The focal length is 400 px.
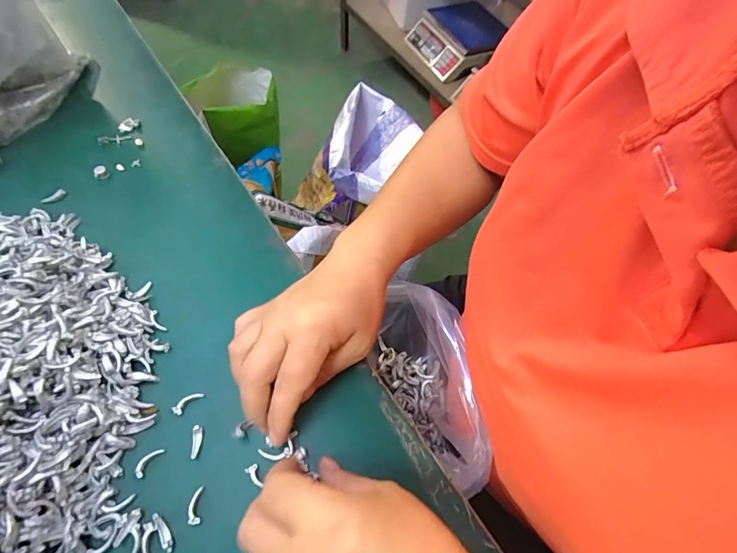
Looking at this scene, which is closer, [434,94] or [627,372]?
[627,372]

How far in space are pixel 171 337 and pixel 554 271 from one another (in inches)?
10.49

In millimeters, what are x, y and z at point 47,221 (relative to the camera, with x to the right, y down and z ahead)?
(-278, -48, 350)

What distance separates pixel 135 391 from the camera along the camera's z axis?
0.279 meters

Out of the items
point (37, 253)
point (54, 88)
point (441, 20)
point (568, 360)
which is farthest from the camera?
point (441, 20)

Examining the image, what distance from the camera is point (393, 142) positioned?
73.6 cm

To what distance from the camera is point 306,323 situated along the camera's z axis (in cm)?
25.0

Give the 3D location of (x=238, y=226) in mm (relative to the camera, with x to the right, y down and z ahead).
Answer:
(-118, -45, 364)

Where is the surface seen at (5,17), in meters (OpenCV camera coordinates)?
(-0.333, -0.237, 0.370)

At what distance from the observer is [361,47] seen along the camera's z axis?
1.507 metres

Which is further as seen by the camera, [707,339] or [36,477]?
[36,477]

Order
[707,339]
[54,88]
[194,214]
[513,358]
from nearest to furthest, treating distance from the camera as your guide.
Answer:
[707,339], [513,358], [194,214], [54,88]

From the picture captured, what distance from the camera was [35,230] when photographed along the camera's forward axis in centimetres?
33.7

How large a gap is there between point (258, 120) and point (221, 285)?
15.14 inches

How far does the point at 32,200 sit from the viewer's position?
0.363m

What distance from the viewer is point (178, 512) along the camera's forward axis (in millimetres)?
245

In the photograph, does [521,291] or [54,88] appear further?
[54,88]

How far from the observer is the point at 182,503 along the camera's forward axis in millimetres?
248

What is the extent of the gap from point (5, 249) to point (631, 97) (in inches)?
15.97

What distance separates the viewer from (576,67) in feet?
0.664

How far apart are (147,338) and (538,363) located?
267mm

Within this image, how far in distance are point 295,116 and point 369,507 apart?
1370 millimetres

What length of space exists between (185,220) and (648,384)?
0.360 metres
